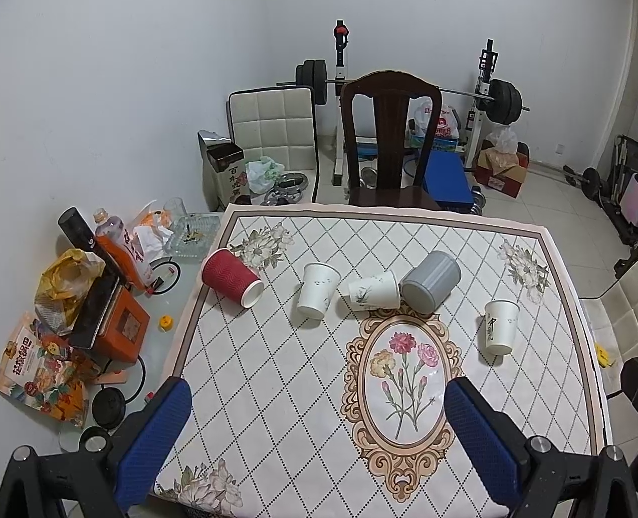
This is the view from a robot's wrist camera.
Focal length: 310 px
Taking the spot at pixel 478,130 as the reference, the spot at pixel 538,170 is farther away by 0.35 metres.
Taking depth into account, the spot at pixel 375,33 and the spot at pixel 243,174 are 1.58 metres apart.
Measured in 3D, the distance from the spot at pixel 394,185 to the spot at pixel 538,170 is 2.08 metres.
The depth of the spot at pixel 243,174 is 1.21 metres.
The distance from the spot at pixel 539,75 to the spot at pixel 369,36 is 1.43 metres.
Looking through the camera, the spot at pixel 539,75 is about 1.69 metres away.
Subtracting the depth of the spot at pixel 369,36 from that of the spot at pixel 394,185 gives -0.40 metres.
